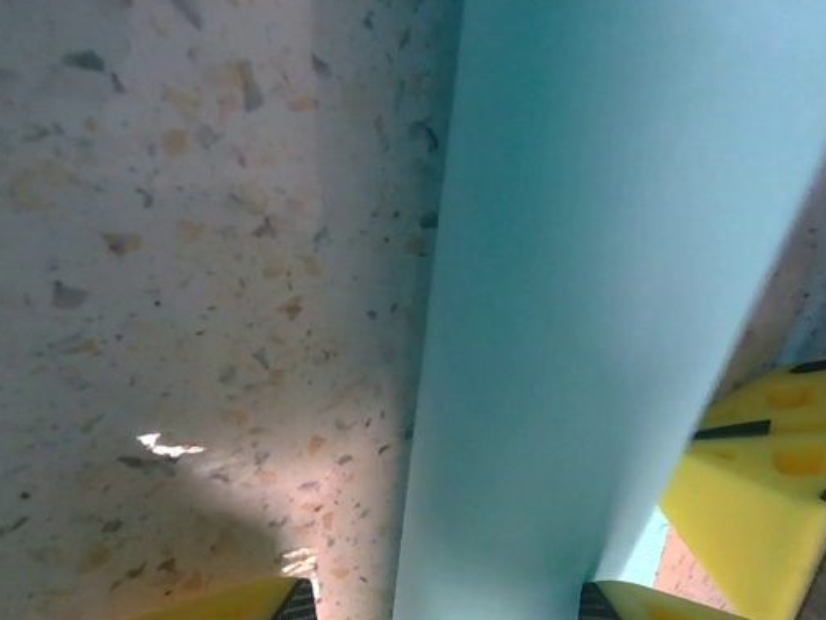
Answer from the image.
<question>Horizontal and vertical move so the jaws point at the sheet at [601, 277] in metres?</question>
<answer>0.017 metres to the right and 0.050 metres up, roughly.</answer>
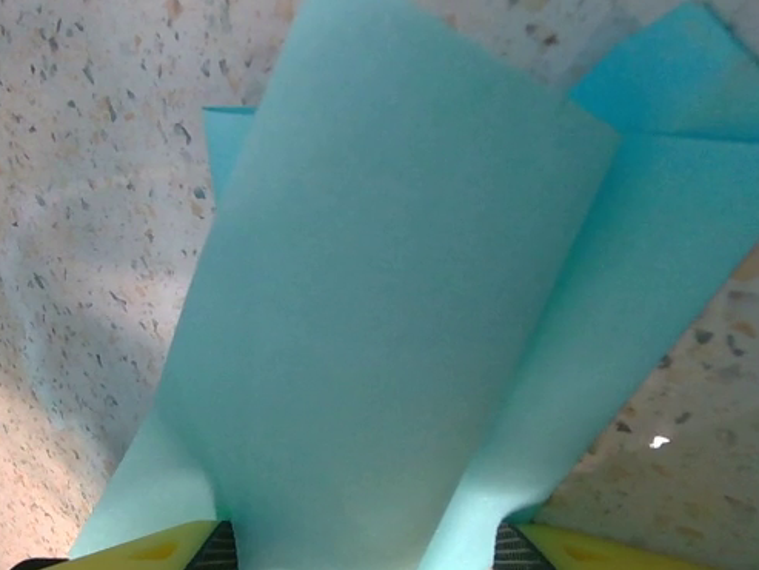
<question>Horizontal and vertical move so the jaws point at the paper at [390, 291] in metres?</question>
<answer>0.002 metres to the right and 0.041 metres up, roughly.</answer>
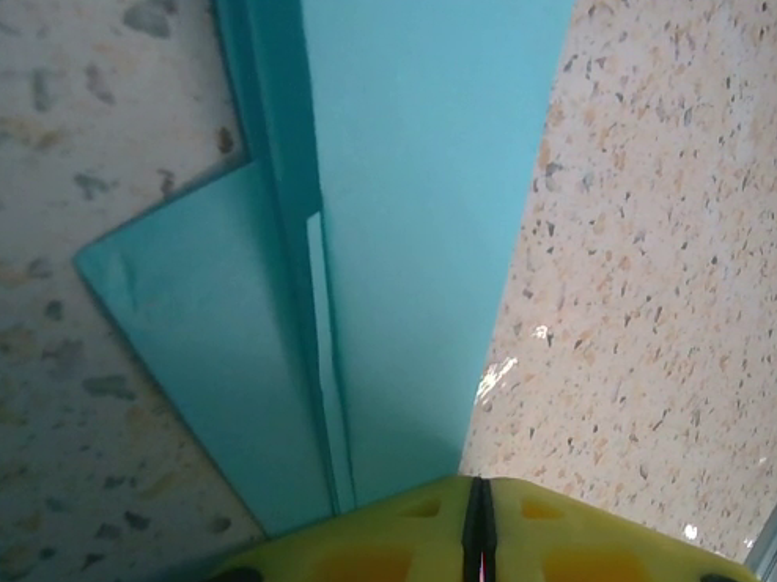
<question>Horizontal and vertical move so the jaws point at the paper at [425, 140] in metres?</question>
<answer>0.007 metres to the left and 0.054 metres up, roughly.</answer>
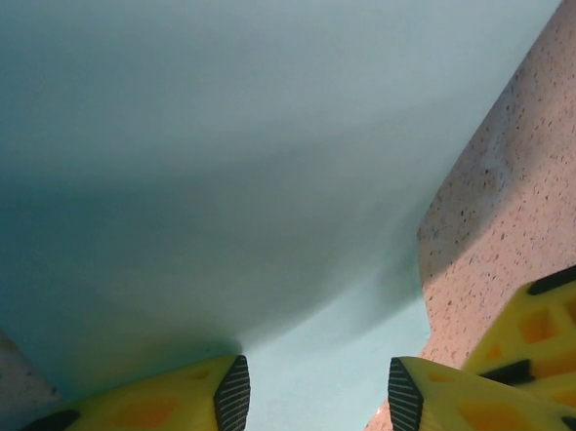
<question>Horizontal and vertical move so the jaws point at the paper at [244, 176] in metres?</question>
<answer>0.016 metres to the left and 0.047 metres up, roughly.</answer>
